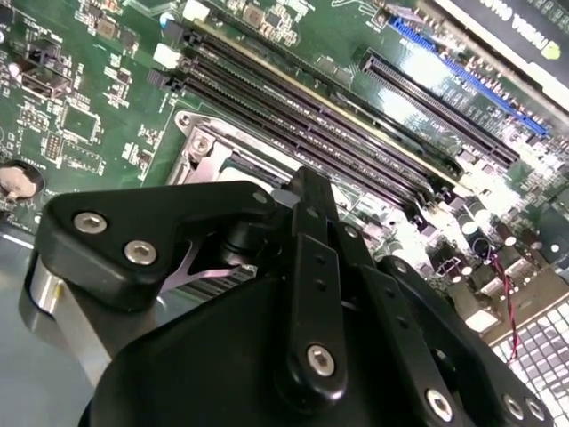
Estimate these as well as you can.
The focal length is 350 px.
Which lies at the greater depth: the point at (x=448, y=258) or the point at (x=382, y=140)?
the point at (x=448, y=258)
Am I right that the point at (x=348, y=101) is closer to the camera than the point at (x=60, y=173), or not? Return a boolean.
true
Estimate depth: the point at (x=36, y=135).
7.1in
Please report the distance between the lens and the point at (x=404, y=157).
7.0in
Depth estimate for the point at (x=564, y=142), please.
6.8in
